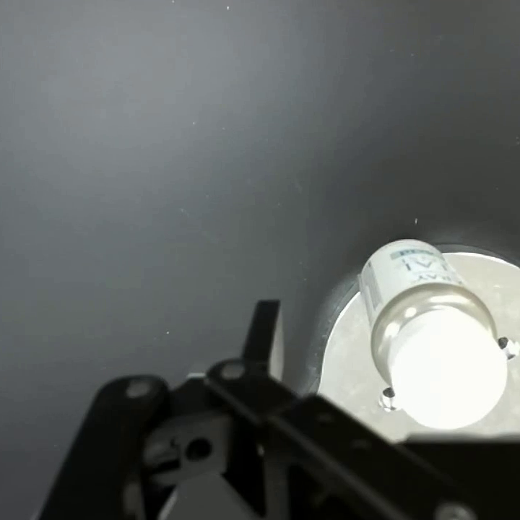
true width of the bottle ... 48 mm
